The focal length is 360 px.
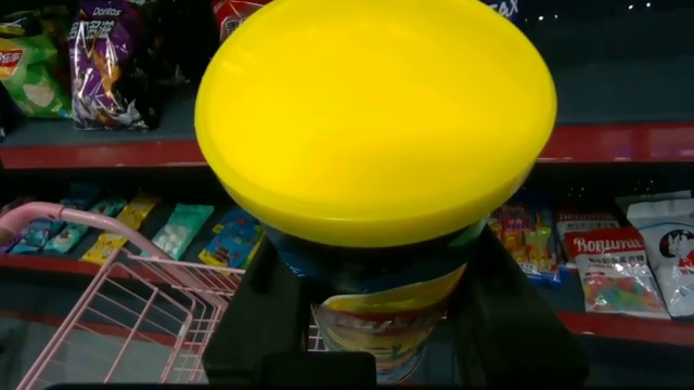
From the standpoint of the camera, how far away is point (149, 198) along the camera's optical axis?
3.541ft

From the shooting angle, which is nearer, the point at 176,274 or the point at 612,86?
the point at 612,86

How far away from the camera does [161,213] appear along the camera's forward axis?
1037mm

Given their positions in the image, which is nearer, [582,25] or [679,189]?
[582,25]

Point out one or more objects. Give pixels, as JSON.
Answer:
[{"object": "held can", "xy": [373, 108]}, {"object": "pink wire cart", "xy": [142, 314]}]

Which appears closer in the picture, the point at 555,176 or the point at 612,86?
the point at 612,86

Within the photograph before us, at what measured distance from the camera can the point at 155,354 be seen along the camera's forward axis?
4.045ft

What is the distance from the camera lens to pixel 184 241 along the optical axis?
35.75 inches

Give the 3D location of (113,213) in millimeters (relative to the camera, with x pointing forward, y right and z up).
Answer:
(1072, -714, -37)

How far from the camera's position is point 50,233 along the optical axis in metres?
1.06

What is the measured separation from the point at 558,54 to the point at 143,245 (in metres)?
0.71

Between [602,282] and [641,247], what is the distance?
100 millimetres

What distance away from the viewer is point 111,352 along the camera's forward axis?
4.304 ft

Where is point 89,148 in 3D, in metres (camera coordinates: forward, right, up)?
(0.617, -0.454, 0.094)

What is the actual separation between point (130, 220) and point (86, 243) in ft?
0.47

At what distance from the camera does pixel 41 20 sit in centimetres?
69.2

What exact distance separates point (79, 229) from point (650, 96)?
4.379ft

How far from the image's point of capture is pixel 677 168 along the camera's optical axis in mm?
724
